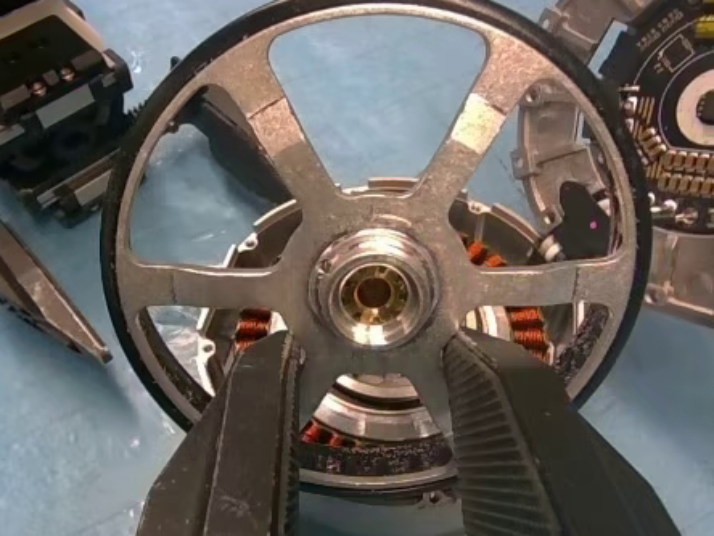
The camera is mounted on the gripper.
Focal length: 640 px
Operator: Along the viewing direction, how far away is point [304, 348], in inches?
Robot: 3.8 inches
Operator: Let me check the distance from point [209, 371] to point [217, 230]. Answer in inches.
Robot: 4.2 inches
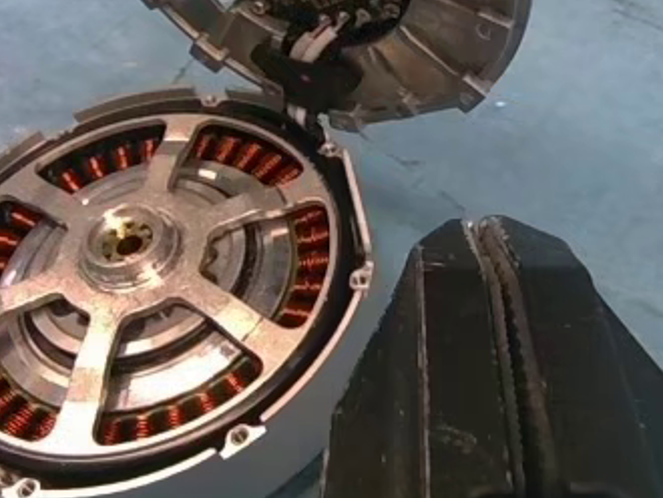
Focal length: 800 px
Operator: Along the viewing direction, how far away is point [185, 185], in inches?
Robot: 6.7 inches
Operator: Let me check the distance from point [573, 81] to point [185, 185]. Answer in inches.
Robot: 4.5 inches
